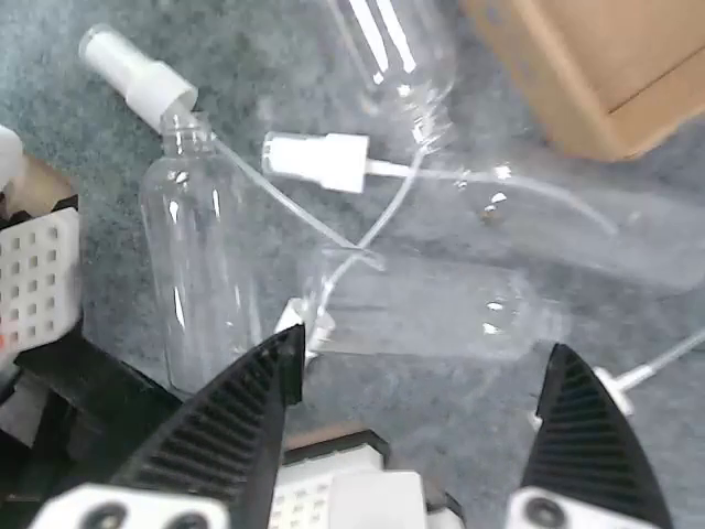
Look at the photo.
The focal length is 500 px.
1. Of the two, the spot at [541, 314] and the box near [595, 66], which one is farther back?
The spot at [541, 314] is the more distant one.
2. I want to know how far the capless bottle near [430, 314] is from the spot at [543, 337]. A rough figure will do.
About 6 cm.
3. So how far is the box near [595, 66] from the spot at [397, 171]? A rough figure will do.
It's about 9 cm.
4. How far does the camera sit from the capless bottle near [430, 314]? A rough figure will do.
I'd say 24 cm.
5. closer one? the spot at [203, 439] / the spot at [182, 133]
The spot at [203, 439] is in front.
6. Please report the distance between the lens and the spot at [551, 274]. A rough figure will do.
Depth: 23 cm.
